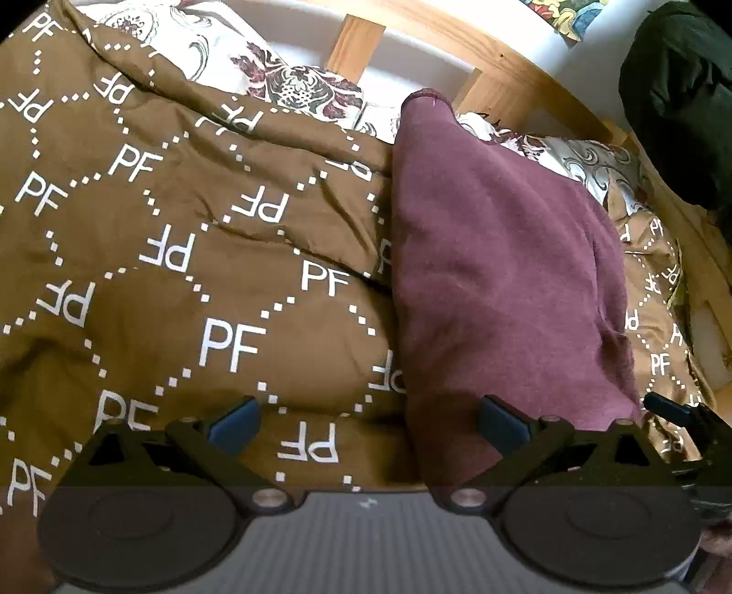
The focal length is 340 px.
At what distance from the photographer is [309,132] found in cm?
20.3

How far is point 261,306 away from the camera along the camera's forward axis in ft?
0.602

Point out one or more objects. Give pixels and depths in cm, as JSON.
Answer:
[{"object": "brown PF duvet", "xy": [206, 273], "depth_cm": 18.0}, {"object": "maroon garment", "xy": [503, 273], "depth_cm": 19.6}]

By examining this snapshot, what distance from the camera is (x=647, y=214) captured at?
29.9cm

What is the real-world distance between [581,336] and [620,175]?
342mm

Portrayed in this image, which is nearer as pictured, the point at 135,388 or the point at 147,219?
the point at 135,388

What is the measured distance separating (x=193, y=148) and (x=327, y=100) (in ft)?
0.564

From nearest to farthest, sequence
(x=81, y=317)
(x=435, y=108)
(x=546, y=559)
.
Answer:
(x=546, y=559) → (x=81, y=317) → (x=435, y=108)

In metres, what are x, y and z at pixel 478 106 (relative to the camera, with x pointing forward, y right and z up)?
(0.396, 0.155, 0.297)

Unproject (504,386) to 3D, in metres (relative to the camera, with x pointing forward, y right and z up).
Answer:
(0.163, 0.070, -0.037)

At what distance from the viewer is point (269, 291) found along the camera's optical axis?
0.190m

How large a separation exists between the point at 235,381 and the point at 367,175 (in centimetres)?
15.6

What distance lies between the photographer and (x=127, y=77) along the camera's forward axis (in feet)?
0.508

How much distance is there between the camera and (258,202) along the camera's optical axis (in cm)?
20.2

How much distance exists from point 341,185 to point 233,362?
130 mm

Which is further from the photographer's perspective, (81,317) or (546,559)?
(81,317)

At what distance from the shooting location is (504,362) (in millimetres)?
168

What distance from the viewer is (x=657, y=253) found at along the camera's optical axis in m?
0.308
